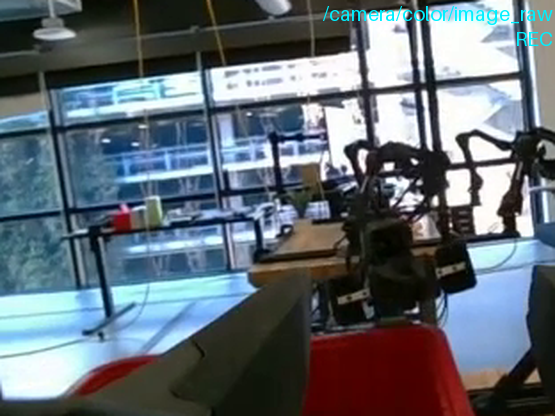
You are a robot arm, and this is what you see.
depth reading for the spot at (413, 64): 4.98 m.
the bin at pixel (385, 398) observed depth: 0.72 m.
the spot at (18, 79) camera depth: 5.76 m.
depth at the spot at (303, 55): 5.29 m.
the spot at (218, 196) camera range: 5.42 m.
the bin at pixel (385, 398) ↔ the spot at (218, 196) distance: 4.76 m.
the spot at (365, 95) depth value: 5.08 m.
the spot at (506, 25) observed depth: 4.92 m.
